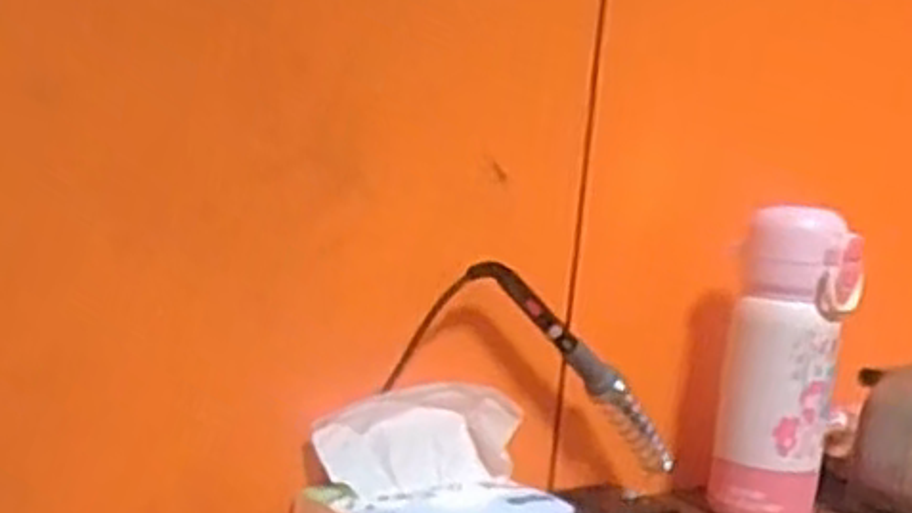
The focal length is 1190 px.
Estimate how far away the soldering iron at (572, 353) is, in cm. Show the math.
Edge pixels: (483, 261), (673, 464)
True span across the view: about 17.7 cm
Span in the image = sqrt((673 - 483)^2 + (464 - 261)^2) = 278 px
Depth = focal length * true span / span in the image = 1190 * 17.7 / 278 = 75.8 cm
